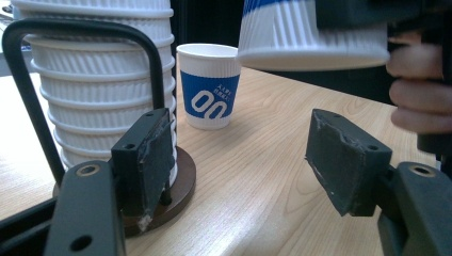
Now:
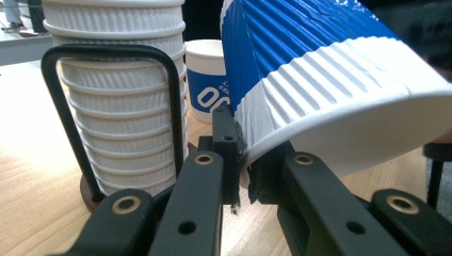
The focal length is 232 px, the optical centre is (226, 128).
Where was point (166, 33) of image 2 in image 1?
[149, 14]
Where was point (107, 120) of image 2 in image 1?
[79, 111]
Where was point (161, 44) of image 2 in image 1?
[143, 26]
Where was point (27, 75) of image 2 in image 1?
hidden
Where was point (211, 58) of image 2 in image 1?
[206, 59]
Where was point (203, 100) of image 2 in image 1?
[197, 105]
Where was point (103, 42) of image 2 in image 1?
[74, 17]
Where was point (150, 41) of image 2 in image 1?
[130, 21]
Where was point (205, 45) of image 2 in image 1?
[201, 48]
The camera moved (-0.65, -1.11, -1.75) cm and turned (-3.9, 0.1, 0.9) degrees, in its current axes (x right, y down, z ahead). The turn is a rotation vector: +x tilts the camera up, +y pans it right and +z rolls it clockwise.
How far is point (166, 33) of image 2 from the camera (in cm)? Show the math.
In image 1: (149, 14)
Lens distortion: small
With the camera's turn undone = (149, 14) rotated by (3.9, -0.1, -0.9) degrees = (144, -5)
Shift in y = -5 - 33 = -38 px
Pixels from centre = -5 - 128 = -133 px
Depth = (focal length * move down - pixels from centre * move ahead) / shift = (232 * (-1.11) - (-133) * (-1.75)) / (-38) = (-257.52 - 232.75) / (-38) = -490.27 / (-38) = 12.9 cm
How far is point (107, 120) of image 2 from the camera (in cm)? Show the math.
In image 1: (79, 111)
Lens distortion: small
With the camera's turn undone = (79, 111) rotated by (3.9, -0.1, -0.9) degrees = (77, 97)
Shift in x = 77 - 107 = -30 px
Pixels from centre = 77 - 226 = -149 px
Depth = (focal length * move right - pixels from centre * move ahead) / shift = (232 * (-0.65) - (-149) * (-1.75)) / (-30) = (-150.8 - 260.75) / (-30) = -411.55 / (-30) = 13.7 cm
